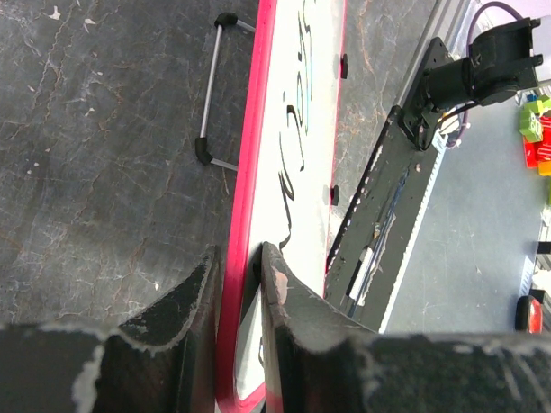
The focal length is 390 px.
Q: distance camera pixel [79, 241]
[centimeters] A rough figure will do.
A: 28 centimeters.
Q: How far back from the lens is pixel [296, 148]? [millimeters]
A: 200 millimeters.
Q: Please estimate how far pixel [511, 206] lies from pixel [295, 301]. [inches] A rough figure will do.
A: 33 inches.
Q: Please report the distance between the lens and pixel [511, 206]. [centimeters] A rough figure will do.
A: 79 centimeters.
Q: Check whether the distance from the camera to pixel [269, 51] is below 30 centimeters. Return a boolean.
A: True
